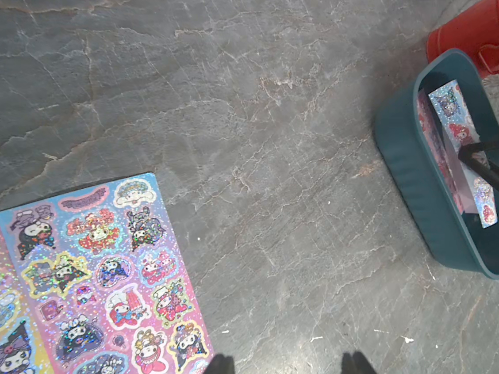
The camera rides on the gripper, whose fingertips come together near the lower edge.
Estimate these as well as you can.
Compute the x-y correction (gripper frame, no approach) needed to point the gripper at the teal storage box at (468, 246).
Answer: 19.9 centimeters to the right; 10.4 centimeters down.
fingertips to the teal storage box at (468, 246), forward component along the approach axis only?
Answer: 20.5 centimeters.
